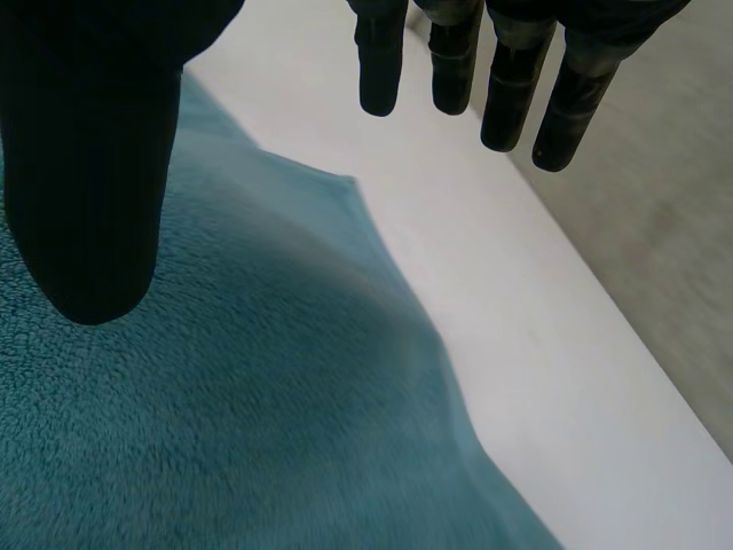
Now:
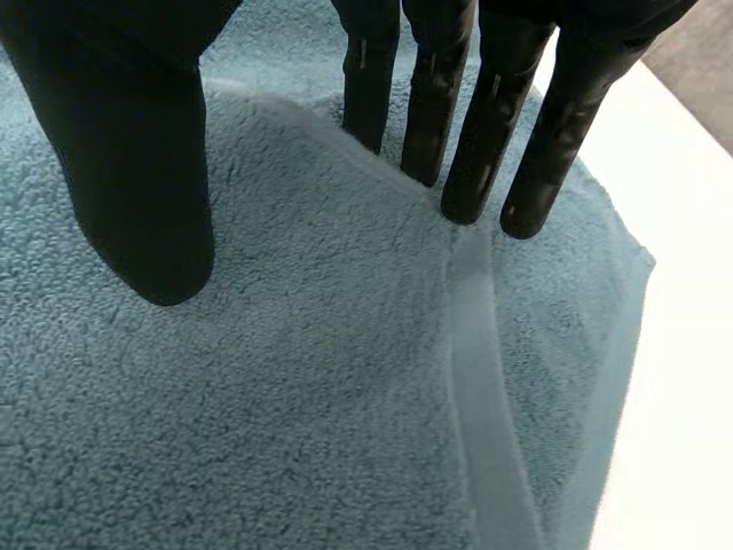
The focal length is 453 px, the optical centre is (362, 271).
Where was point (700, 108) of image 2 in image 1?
[626, 305]
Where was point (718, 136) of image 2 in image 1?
[640, 332]
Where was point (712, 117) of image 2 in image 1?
[635, 315]
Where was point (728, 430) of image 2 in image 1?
out of view
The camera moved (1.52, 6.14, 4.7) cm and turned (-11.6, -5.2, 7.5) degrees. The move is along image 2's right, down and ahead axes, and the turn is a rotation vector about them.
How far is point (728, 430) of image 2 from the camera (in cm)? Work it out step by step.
Same point in image 1: out of view, so can't triangulate
Estimated depth ≈ 28.6 cm
